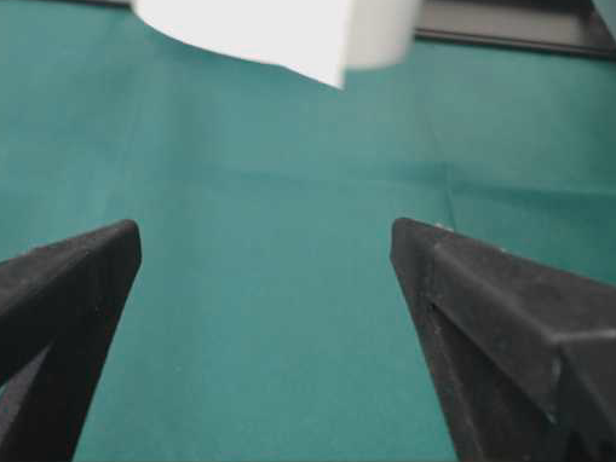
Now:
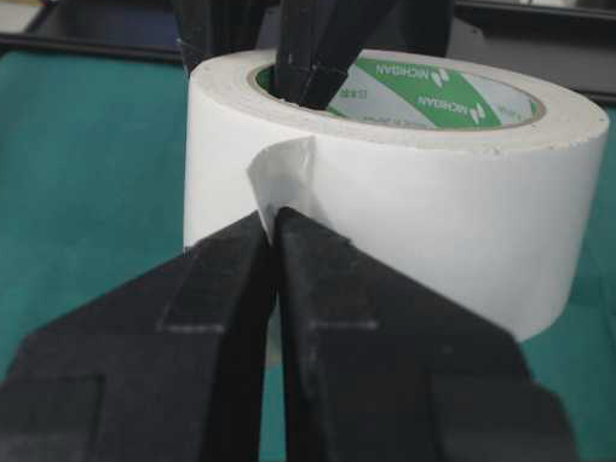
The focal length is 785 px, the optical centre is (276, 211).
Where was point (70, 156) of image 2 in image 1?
[1, 74]
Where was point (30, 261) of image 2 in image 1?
out of view
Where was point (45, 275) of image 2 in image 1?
out of view
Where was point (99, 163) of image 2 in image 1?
[27, 80]
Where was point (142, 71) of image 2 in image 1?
[63, 11]
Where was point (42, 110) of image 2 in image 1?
out of view
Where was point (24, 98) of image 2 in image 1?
out of view
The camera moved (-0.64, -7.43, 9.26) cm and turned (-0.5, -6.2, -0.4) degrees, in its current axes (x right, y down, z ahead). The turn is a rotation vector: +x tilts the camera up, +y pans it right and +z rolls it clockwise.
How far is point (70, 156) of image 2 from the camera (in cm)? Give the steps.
Same point in image 1: (1, 74)
Lens distortion: small
Without the rotation = (1, 74) rotated by (0.5, 6.2, 0.4) degrees = (94, 70)
Disparity in y = 70 − 156 = -86 px
Pixels from centre = 70 − 211 = -141 px
Depth = (focal length × move down − pixels from centre × move ahead) ÷ disparity = (785 × (-7.43) − (-141) × 9.26) ÷ (-86) = (-5832.55 − (-1305.66)) ÷ (-86) = -4526.89 ÷ (-86) = 52.6 cm
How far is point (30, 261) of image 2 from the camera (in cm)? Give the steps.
Same point in image 1: out of view, so can't triangulate
Depth ≈ 44.5 cm
